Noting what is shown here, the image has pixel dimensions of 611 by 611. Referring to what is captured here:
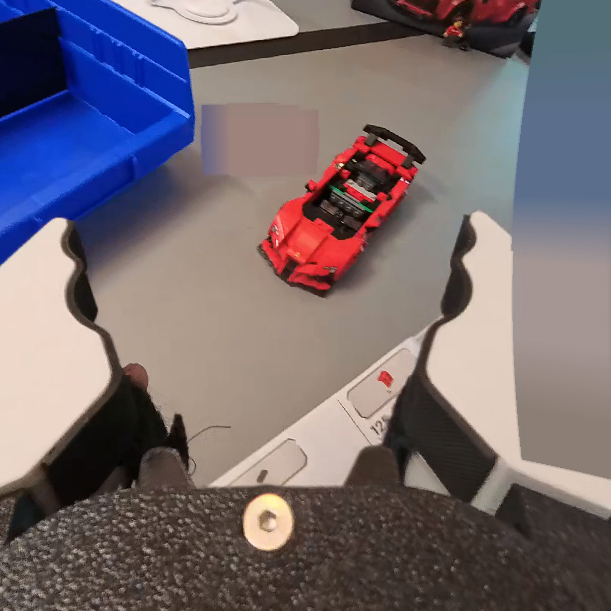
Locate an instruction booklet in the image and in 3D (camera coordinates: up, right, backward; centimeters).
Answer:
(310, 445), at (-7.8, 0.1, -26.6)

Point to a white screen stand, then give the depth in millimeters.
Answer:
[202, 3], 480 millimeters

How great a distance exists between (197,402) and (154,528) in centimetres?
21.5

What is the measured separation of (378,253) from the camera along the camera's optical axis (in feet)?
1.173

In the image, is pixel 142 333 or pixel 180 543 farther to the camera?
pixel 142 333

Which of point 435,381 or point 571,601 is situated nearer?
point 571,601

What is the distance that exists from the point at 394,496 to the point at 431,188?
40.5 centimetres

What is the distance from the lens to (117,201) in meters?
0.313

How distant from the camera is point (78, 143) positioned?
1.049 ft

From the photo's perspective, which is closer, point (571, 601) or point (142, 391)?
point (571, 601)

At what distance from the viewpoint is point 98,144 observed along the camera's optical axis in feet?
1.067

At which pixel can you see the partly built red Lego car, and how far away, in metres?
[342,213], 0.362 metres

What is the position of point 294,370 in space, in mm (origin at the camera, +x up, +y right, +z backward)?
(-39, -9, -289)

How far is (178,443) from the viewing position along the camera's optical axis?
0.810 ft

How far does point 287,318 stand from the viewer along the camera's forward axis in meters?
0.305

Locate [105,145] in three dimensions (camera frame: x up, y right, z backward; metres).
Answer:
(0.139, -0.173, -0.326)

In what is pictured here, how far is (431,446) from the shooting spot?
7.8 centimetres

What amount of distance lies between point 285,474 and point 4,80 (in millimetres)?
358

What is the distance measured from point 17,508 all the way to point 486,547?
0.059 m

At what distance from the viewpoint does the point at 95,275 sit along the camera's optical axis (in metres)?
0.280
